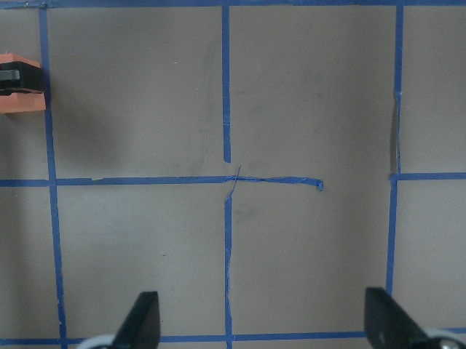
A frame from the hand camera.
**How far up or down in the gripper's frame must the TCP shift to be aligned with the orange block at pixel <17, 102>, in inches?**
4.8 in up

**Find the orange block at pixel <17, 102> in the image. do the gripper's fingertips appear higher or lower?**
lower

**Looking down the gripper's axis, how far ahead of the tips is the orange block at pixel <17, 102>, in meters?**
0.264 m

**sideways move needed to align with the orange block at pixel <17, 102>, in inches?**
11.1 in to the left

